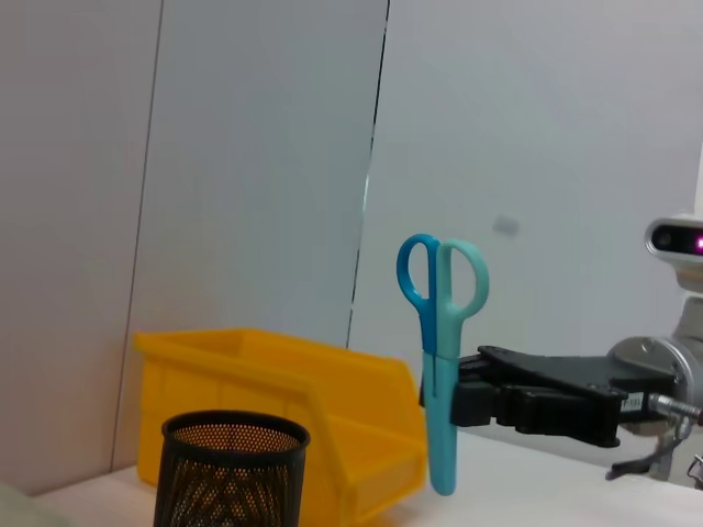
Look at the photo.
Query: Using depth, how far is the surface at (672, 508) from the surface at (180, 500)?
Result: 20.5 inches
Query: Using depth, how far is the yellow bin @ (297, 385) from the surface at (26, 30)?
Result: 12.3 inches
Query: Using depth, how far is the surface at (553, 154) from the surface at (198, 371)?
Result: 21.0 inches
